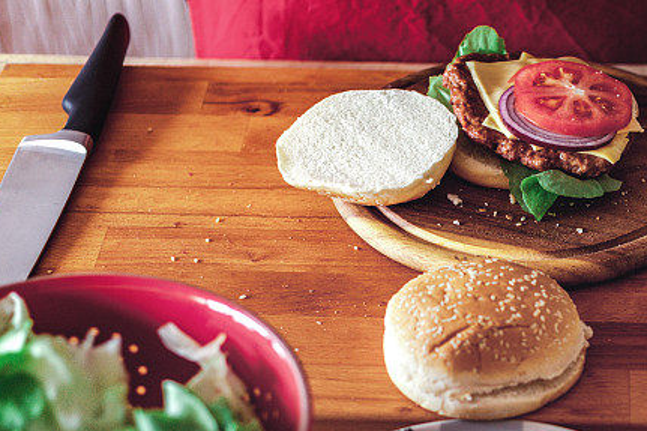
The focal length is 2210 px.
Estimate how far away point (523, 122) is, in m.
1.15
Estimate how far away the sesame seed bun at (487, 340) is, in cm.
104.1
